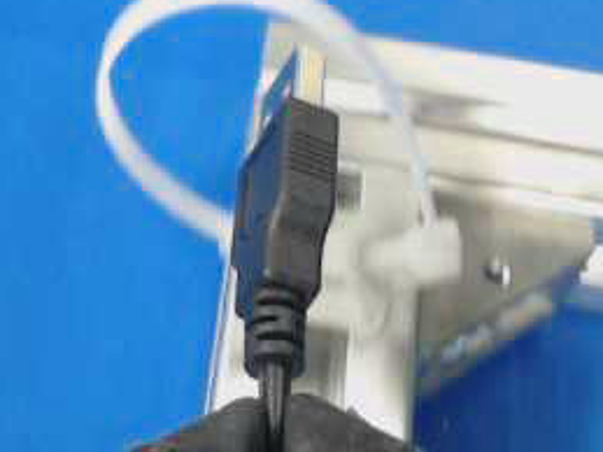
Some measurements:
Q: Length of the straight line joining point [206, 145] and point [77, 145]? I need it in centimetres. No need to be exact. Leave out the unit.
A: 2
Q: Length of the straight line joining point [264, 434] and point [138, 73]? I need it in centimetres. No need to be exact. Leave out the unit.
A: 15
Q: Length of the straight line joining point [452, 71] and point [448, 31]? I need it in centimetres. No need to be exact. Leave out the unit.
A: 5
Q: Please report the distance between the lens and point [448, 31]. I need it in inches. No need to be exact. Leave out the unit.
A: 12
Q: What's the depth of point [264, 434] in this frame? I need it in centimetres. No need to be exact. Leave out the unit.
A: 14
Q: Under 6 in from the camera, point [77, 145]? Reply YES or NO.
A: NO
